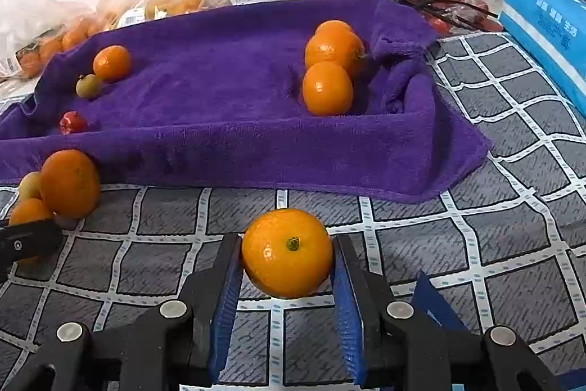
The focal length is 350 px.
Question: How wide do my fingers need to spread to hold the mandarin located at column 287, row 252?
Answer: 2.9 centimeters

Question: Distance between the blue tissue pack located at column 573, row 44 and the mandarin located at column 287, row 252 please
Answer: 25.0 centimeters

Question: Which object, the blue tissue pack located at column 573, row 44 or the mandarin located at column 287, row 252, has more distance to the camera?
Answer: The blue tissue pack

